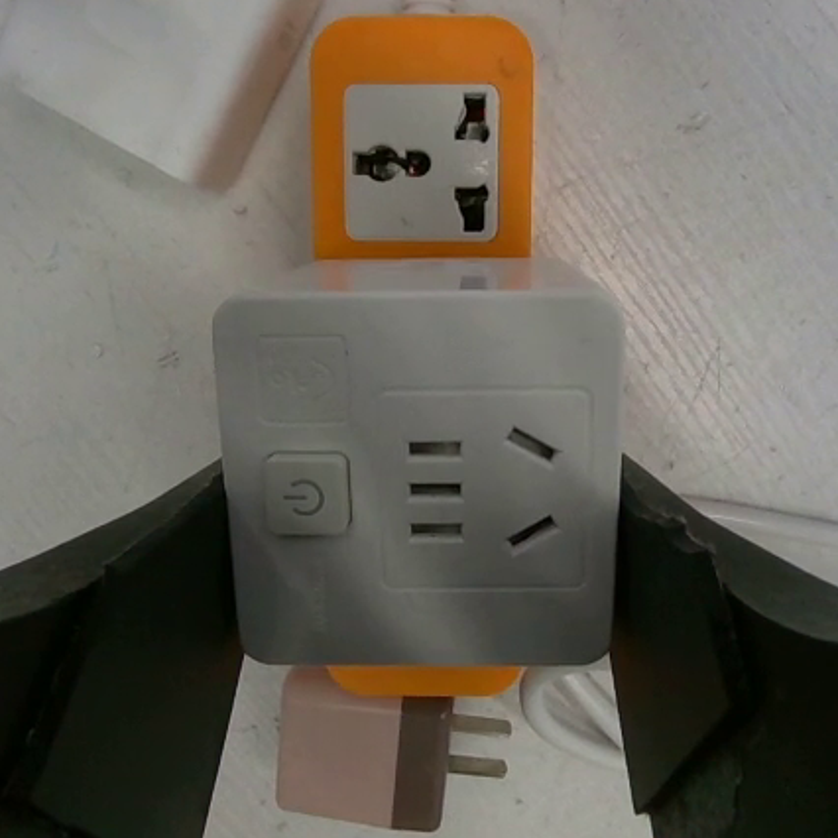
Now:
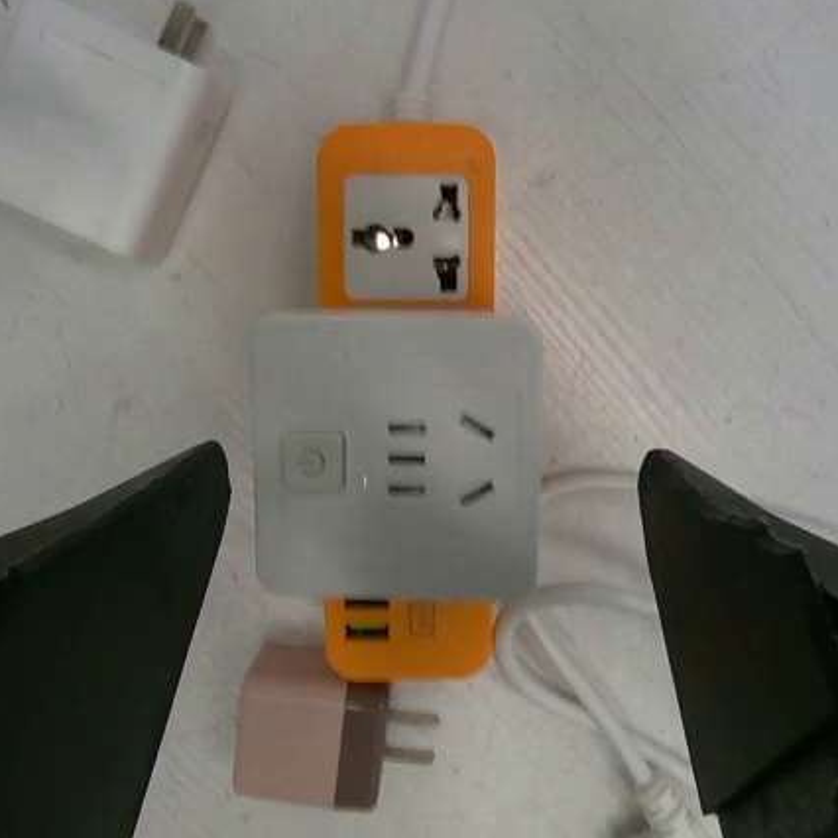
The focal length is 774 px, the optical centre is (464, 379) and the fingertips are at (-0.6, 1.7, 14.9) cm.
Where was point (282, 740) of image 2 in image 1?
[331, 753]
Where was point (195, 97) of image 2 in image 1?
out of view
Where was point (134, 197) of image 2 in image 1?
[200, 110]
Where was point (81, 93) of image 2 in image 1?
out of view
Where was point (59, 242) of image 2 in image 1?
[110, 160]
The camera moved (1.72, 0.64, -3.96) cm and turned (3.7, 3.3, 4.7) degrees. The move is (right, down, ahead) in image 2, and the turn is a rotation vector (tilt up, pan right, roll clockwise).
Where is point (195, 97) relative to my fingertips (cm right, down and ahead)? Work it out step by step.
Match in image 1: out of view, so can't triangulate
Depth by eye ≈ 20.7 cm
Right of the camera = (x - centre x) * depth / focal length = (195 - 464) * 20.7 / 774 = -7.2 cm
Down from the camera = (y - centre y) * depth / focal length = (97 - 379) * 20.7 / 774 = -7.5 cm
From the fingertips = (right, down, depth) - fingertips = (-7.2, -7.5, 20.7) - (-0.6, 1.7, 14.9) = (-6.6, -9.2, 5.8) cm
Between the fingers? no
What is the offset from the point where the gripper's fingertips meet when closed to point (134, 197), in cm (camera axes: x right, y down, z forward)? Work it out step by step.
Match in image 1: (200, 110)
Lens distortion: small
Without the rotation = (200, 110) rotated by (-3.7, -3.3, -4.7) degrees = (136, 184)
Parallax in y = 184 - 197 = -13 px
Pixels from centre = 184 - 379 = -195 px
Depth = (focal length * move down - pixels from centre * move ahead) / parallax = (774 * 0.64 - (-195) * (-3.96)) / (-13) = (495.36 - 772.2) / (-13) = -276.84 / (-13) = 21.3 cm
Right of the camera = (x - centre x) * depth / focal length = (134 - 464) * 21.3 / 774 = -9.1 cm
Down from the camera = (y - centre y) * depth / focal length = (197 - 379) * 21.3 / 774 = -5.0 cm
From the fingertips = (right, down, depth) - fingertips = (-9.1, -5.0, 21.3) - (-0.6, 1.7, 14.9) = (-8.5, -6.7, 6.4) cm
Between the fingers? no
